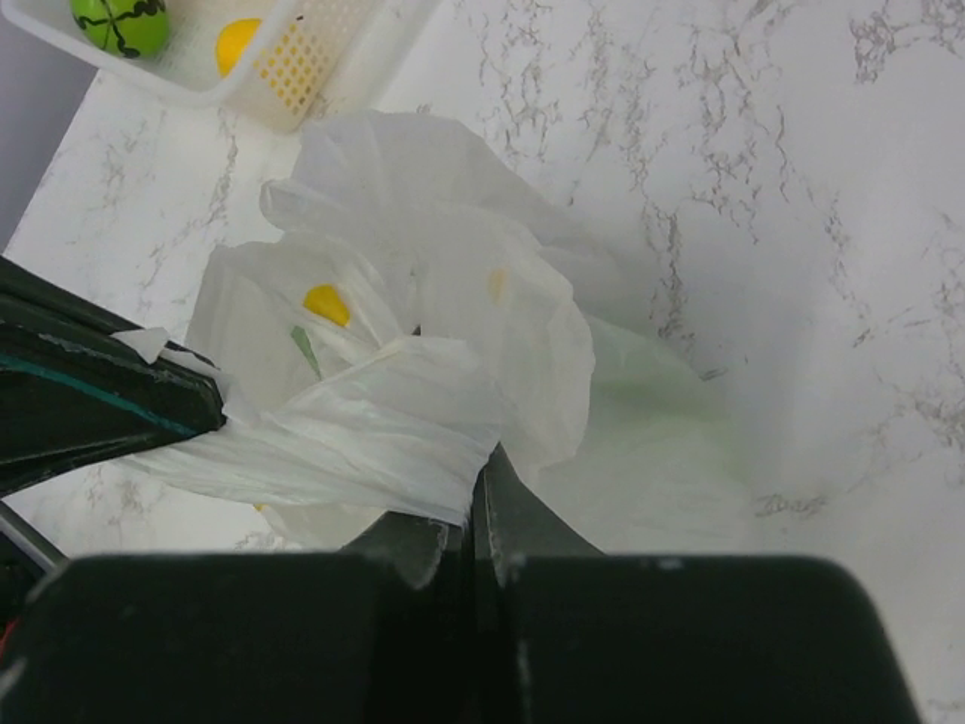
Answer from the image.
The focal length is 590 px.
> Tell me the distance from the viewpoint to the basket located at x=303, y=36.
Estimated at 465 mm.
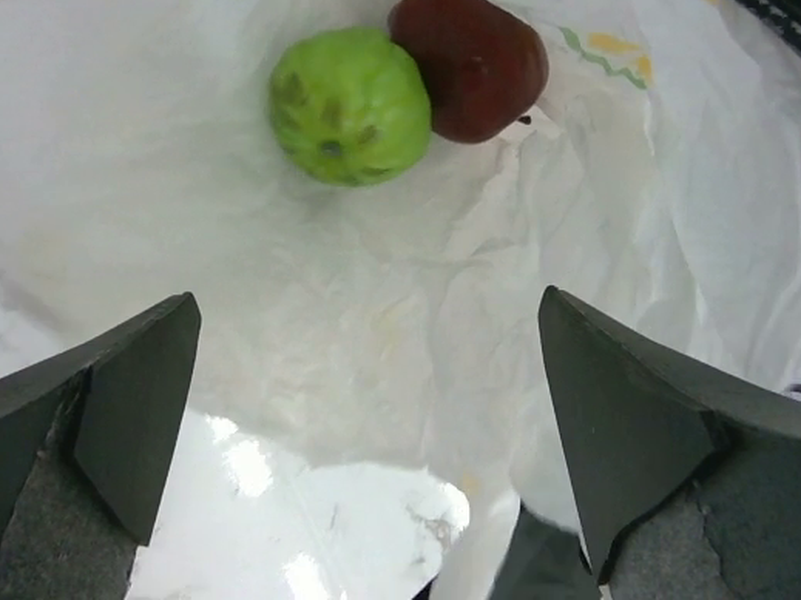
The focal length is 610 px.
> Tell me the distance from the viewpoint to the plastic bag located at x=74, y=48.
Estimated at 252 mm.
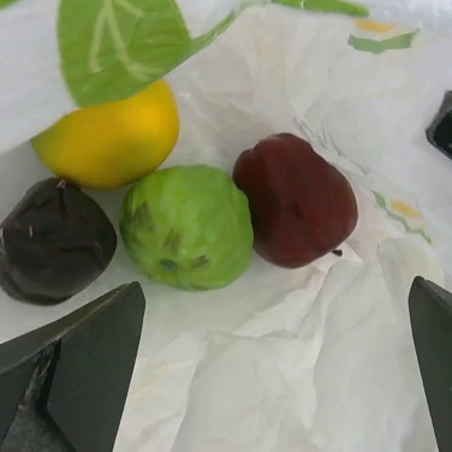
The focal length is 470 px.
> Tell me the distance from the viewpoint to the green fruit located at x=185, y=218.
Estimated at 240 mm.
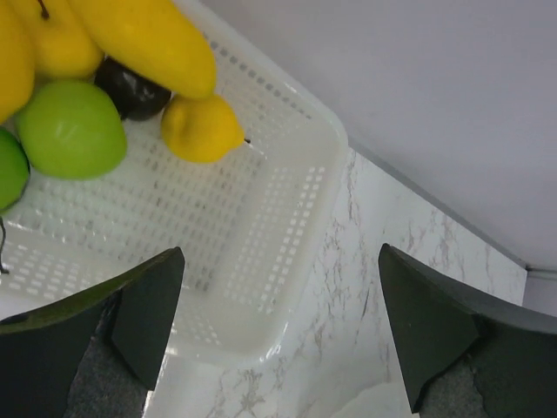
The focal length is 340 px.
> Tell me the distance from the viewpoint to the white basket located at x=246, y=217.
Estimated at 409 mm.
